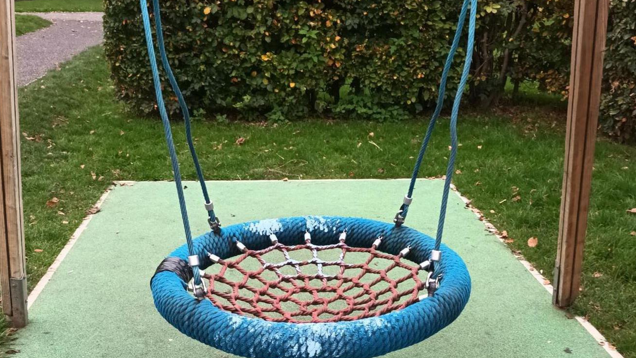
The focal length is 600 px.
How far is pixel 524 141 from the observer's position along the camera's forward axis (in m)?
5.23

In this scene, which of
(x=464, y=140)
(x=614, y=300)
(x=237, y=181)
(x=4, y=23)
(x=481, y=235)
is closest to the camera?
(x=4, y=23)

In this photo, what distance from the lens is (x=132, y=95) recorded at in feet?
19.5

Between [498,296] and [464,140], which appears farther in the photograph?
[464,140]

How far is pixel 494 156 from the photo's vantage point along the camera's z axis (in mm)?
4897

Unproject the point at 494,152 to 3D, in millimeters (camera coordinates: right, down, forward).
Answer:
(1482, -225, 5002)

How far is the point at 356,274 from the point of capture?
294cm

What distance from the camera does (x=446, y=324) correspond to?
1.69 m

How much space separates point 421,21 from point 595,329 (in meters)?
4.05

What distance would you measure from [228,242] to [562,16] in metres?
4.39

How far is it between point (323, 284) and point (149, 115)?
4.13 metres

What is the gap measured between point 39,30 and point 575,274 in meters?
12.7

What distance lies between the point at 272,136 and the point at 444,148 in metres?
1.57

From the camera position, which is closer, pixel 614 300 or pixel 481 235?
pixel 614 300

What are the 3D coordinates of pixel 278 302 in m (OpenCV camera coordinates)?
(-0.14, 0.43, 2.09)

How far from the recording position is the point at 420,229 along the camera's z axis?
3.49 metres

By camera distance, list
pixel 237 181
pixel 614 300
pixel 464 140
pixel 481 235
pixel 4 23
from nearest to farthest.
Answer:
pixel 4 23 < pixel 614 300 < pixel 481 235 < pixel 237 181 < pixel 464 140

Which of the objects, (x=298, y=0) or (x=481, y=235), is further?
(x=298, y=0)

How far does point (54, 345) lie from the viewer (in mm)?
2315

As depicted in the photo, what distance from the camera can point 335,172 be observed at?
4.66 m

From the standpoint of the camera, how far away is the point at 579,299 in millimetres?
2638

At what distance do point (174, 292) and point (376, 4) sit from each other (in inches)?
181

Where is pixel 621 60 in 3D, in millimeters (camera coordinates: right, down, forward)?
(2503, -979, 4913)
